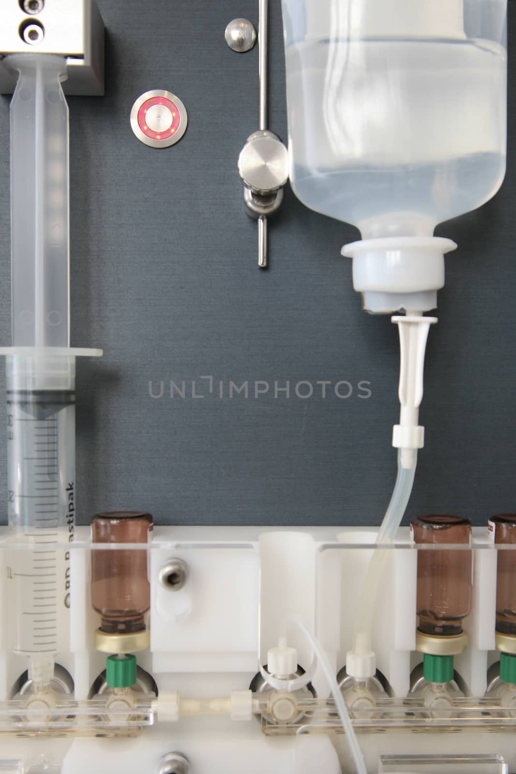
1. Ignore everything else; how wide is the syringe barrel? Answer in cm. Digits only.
2.4
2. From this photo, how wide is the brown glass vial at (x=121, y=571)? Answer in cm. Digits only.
1.9
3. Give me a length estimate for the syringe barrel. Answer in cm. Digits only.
11.0
